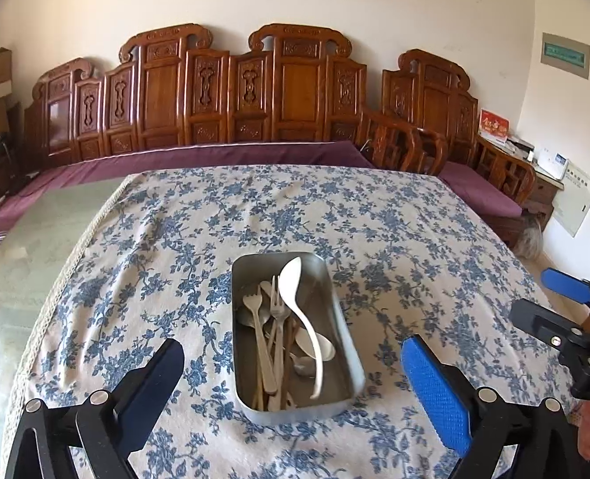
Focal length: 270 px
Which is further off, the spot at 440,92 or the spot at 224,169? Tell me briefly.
The spot at 440,92, I'd say.
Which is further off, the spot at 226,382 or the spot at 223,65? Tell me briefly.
The spot at 223,65, I'd say.
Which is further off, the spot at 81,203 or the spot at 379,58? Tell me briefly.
The spot at 379,58, I'd say.
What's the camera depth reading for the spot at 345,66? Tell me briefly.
It's about 46.8 inches away.
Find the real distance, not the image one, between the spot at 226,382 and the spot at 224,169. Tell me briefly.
I'd say 22.8 inches.
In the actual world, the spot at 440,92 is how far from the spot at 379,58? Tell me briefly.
Estimated: 16.3 inches.
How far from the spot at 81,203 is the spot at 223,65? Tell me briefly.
About 38.4 inches.
